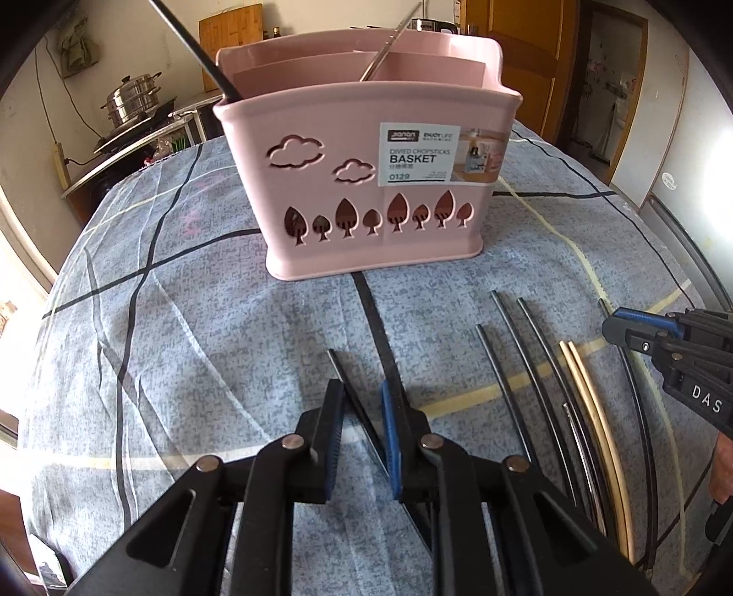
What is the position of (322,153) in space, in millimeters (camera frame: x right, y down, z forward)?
(-18, -72, 110)

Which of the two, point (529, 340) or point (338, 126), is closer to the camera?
point (338, 126)

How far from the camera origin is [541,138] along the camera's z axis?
340 millimetres

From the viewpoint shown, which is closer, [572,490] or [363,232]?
[572,490]

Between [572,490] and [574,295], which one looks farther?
[574,295]

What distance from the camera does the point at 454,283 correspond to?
16.0cm

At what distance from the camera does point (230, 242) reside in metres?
0.188

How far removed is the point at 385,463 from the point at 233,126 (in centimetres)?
15.7

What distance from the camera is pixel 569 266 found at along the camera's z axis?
165mm

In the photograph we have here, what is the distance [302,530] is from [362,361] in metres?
0.084

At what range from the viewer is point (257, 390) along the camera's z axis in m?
0.126

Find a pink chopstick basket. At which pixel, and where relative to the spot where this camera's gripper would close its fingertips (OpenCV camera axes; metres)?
[366,183], offset (0.002, -0.099, -0.003)

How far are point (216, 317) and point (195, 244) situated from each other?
0.276 ft

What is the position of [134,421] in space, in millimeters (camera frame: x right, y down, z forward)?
(-130, 60, 113)

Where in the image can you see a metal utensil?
(390, 41)

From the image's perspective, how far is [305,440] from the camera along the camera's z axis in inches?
3.10

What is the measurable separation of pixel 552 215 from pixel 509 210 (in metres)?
0.048

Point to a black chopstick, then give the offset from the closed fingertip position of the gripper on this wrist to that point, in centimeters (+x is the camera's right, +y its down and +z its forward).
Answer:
(344,375), offset (-0.8, -0.6, 0.0)

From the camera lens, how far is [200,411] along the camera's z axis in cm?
11.9

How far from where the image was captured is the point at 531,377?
12.4cm

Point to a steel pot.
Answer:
(133, 98)
